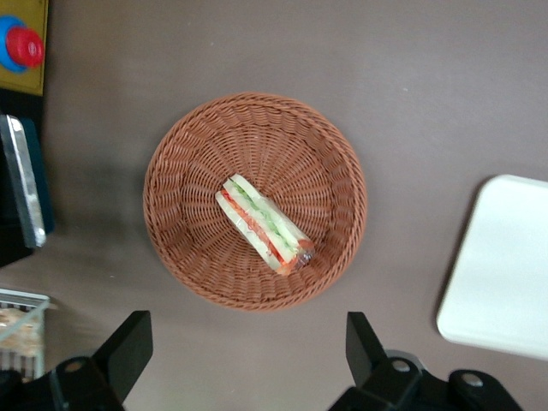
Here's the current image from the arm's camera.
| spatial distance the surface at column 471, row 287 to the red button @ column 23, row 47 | 670 millimeters |
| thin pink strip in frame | No |
